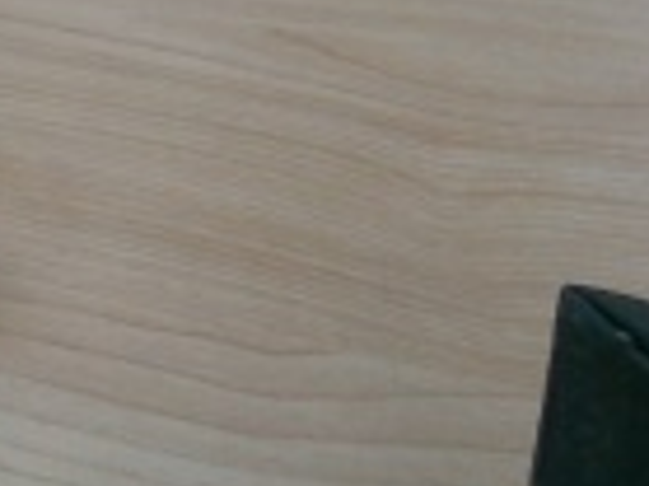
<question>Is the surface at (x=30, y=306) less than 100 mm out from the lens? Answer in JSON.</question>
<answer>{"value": false}</answer>
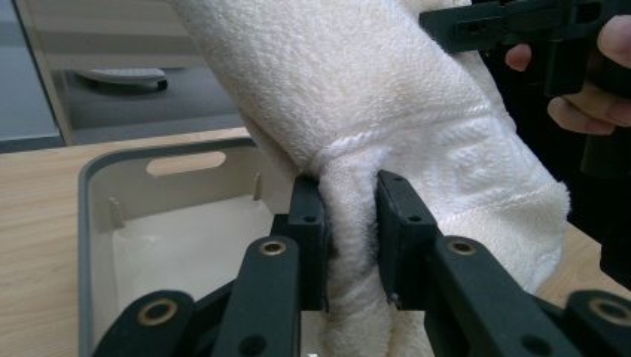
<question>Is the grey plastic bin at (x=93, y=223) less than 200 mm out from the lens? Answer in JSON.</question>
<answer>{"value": false}</answer>
